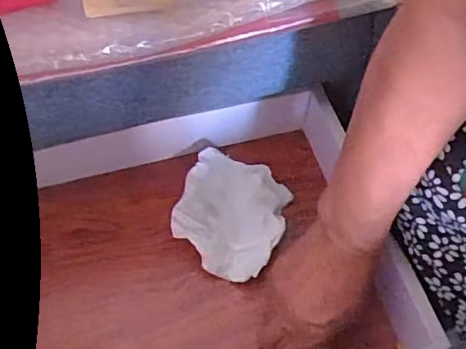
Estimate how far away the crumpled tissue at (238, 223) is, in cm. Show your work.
Edges: (261, 163), (214, 276)
True span ~ 11.3 cm
Span in pixels = sqrt((261 - 214)**2 + (276 - 163)**2) = 122 px
Focal length ~ 560 px
Depth = focal length * true span / span in pixels = 560 * 11.3 / 122 = 51.9 cm
